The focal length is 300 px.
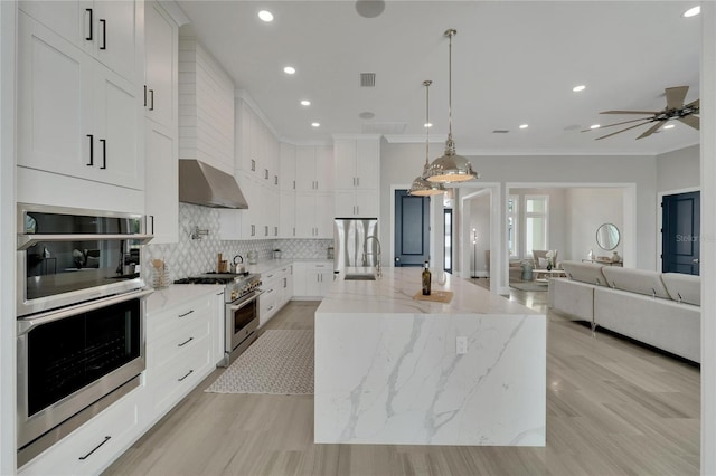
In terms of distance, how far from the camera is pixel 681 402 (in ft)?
7.88

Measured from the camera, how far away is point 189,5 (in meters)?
2.47

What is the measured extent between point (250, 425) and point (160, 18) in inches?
128

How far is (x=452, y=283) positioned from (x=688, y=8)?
2959 mm

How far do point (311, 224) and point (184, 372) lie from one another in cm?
391

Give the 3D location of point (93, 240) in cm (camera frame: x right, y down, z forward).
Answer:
(-137, 1, 154)

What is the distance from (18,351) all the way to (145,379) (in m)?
0.89

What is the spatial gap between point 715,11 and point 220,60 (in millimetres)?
3727

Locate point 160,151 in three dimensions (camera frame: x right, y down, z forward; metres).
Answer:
(-1.63, -0.72, 2.46)

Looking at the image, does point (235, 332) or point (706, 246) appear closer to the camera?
point (706, 246)

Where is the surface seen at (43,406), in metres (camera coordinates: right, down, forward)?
(-1.40, 0.75, 1.33)

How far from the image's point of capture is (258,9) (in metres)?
2.47

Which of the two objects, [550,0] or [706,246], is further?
[550,0]

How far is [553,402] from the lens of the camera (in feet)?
7.95

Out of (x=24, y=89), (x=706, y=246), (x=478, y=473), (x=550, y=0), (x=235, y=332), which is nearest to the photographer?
(x=706, y=246)

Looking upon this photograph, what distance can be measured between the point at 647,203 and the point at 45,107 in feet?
30.4

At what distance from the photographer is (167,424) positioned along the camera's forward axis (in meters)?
2.14

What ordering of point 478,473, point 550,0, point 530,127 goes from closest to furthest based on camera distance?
point 478,473
point 550,0
point 530,127

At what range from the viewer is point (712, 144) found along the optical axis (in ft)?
2.53

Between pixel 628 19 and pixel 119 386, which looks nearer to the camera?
pixel 119 386

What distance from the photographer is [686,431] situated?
2.05 metres

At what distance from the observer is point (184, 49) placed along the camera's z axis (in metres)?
2.95

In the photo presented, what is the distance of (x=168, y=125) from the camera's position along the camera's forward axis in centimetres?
255
